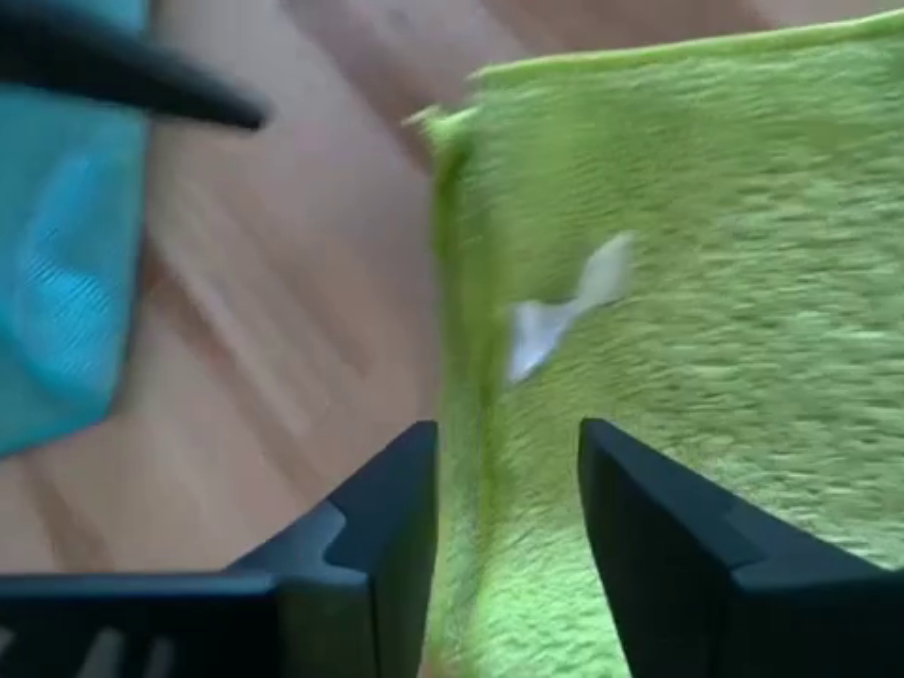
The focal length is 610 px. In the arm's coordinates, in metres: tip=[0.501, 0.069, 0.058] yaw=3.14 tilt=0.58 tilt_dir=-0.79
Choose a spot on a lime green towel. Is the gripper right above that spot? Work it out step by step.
Lime green towel: pixel (812, 161)
Spot straight below the gripper: (584, 419)
Error right in the picture ≈ 0.054 m
Error up in the picture ≈ 0.061 m
Picture right, in the arm's axes = (cos(yaw), sin(yaw)) = (cos(3.14), sin(3.14)) = (-1.000, 0.002)
Picture up, in the arm's axes = (-sin(yaw), cos(yaw)) = (-0.002, -1.000)
Move = error right · picture right + error up · picture up = 0.054 · (-1.000, 0.002) + 0.061 · (-0.002, -1.000) = (-0.054, -0.061) m
Target = tip + move = (0.501, 0.069) + (-0.054, -0.061) = (0.447, 0.008) m
Distance to move = √((-0.054)² + (-0.061)²) = 0.081 m
Lined up (within 0.02 m)? 0.081 ≥ 0.02, so no
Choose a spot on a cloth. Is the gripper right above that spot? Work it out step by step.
Cloth: pixel (4, 172)
Spot straight below the gripper: (584, 419)
Error right in the picture ≈ -0.202 m
Error up in the picture ≈ 0.084 m
Picture right, in the arm's axes = (cos(yaw), sin(yaw)) = (cos(3.14), sin(3.14)) = (-1.000, 0.002)
Picture up, in the arm's axes = (-sin(yaw), cos(yaw)) = (-0.002, -1.000)
Move = error right · picture right + error up · picture up = -0.202 · (-1.000, 0.002) + 0.084 · (-0.002, -1.000) = (0.202, -0.084) m
Target = tip + move = (0.501, 0.069) + (0.202, -0.084) = (0.703, -0.015) m
Distance to move = √(0.202² + (-0.084)²) = 0.219 m
Lined up (within 0.02 m)? 0.219 ≥ 0.02, so no
